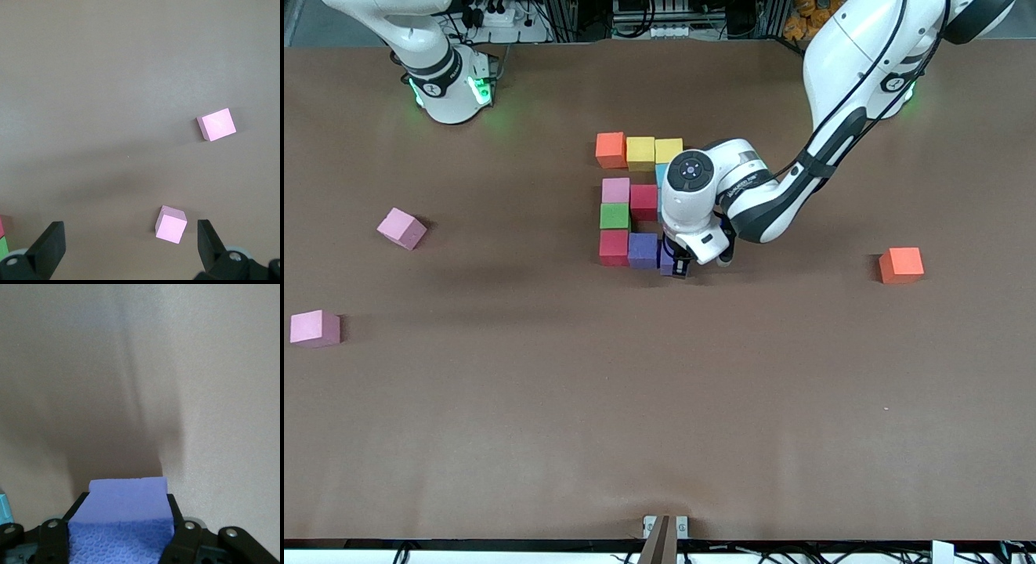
the spot at (3, 109) observed depth: 23 inches.
sensor-to-spot at (177, 216) distance: 21 inches.
the spot at (8, 179) depth: 24 inches.
